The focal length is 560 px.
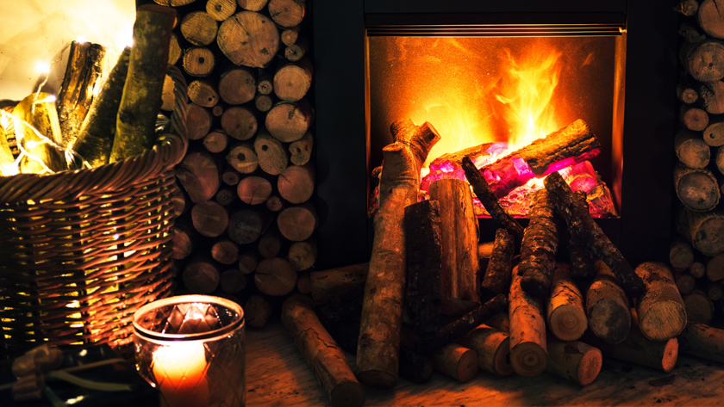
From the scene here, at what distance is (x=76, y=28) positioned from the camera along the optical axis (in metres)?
2.18

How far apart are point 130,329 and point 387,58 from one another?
1666 millimetres

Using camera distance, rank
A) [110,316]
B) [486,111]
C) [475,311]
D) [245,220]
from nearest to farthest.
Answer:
[110,316], [475,311], [245,220], [486,111]

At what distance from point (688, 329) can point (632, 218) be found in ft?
1.56

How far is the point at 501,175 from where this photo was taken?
2396mm

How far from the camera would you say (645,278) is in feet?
6.73

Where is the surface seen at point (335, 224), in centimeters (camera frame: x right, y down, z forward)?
(-11, 9, 237)

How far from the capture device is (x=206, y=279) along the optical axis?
7.61 ft

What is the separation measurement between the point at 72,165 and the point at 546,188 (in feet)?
5.46

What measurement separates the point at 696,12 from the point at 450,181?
1087mm

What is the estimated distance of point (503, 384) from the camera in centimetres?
181

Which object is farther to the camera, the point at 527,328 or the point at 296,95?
the point at 296,95

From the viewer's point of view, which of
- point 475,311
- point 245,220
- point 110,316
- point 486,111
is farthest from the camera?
point 486,111

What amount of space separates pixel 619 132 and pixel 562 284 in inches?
29.0

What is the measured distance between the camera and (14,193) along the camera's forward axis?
1.25m

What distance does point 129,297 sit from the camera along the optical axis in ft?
5.07

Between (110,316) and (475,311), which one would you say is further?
(475,311)

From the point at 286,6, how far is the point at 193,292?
1217mm

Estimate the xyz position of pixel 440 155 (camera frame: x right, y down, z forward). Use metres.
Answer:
(0.39, -0.24, 2.77)

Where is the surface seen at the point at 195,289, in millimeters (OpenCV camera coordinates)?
(-698, 360, 2330)

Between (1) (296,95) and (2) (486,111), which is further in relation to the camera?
(2) (486,111)

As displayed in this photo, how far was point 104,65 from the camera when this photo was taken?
83.3 inches

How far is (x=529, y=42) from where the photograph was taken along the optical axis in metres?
2.59
